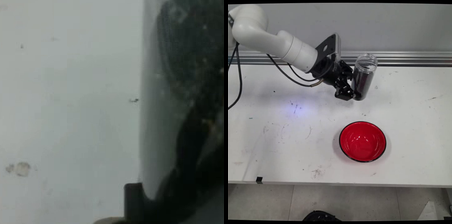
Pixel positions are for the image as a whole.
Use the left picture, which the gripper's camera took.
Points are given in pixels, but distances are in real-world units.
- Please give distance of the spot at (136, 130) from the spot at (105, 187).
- approx. 51 millimetres
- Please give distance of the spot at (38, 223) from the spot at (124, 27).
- approx. 186 millimetres
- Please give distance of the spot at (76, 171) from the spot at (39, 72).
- approx. 107 millimetres
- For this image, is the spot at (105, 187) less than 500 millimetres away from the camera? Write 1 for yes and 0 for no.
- 1
